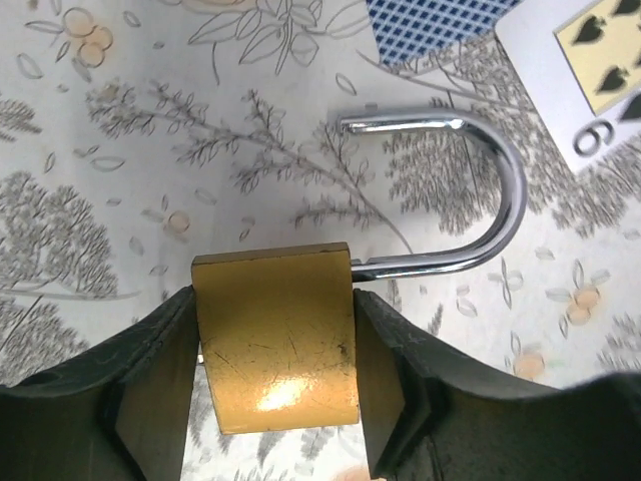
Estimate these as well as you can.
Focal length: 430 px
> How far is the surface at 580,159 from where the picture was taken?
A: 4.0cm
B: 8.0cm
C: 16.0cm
C
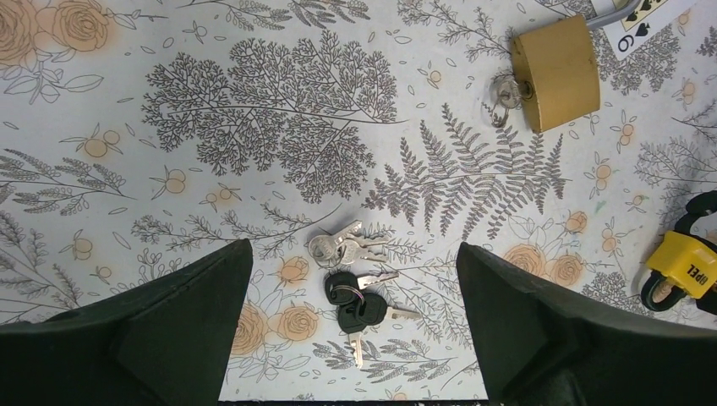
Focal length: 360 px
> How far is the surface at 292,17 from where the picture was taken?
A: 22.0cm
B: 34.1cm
A
